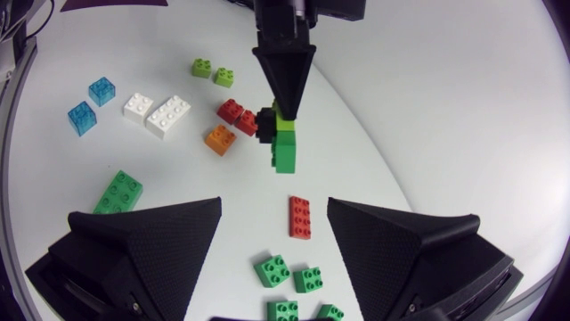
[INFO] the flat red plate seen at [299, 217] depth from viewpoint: 281 mm
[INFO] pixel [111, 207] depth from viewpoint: 139 mm
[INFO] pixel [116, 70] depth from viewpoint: 230 mm
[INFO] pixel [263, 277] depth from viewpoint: 200 mm
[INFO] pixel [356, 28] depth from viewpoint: 602 mm
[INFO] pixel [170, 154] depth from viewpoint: 229 mm
